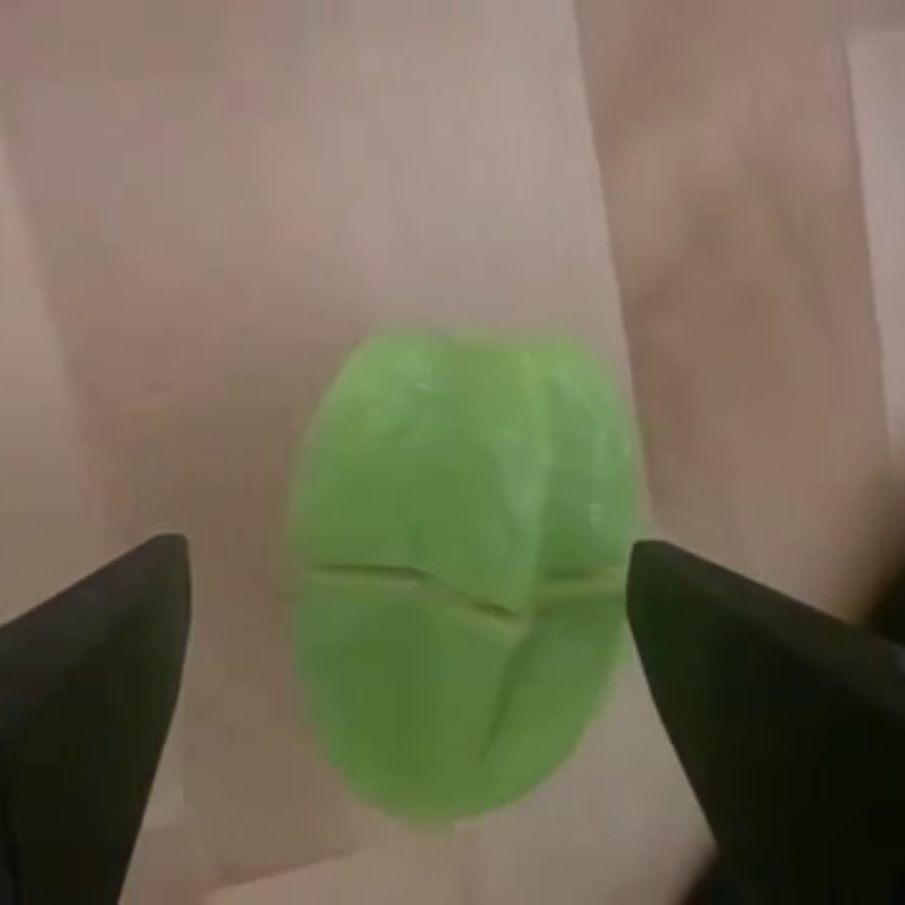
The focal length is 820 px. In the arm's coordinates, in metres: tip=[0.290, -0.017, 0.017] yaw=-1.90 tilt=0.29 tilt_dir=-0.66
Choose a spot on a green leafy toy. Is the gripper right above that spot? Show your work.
Green leafy toy: at (463, 516)
Spot straight below the gripper: (417, 580)
Offset right in the picture: about 0.007 m
Offset up in the picture: about 0.009 m
Picture right, in the arm's axes = (cos(yaw), sin(yaw)) = (cos(-1.90), sin(-1.90)) = (-0.323, -0.946)
Picture up, in the arm's axes = (-sin(yaw), cos(yaw)) = (0.946, -0.323)
Move = offset right * picture right + offset up * picture up = 0.007 * (-0.323, -0.946) + 0.009 * (0.946, -0.323) = (0.006, -0.010) m
Target = tip + move = (0.290, -0.017) + (0.006, -0.010) = (0.296, -0.027) m
Length of the move = sqrt(0.006^2 + (-0.010)^2) = 0.012 m
Lined up (within 0.02 m)? 0.012 < 0.02, so yes
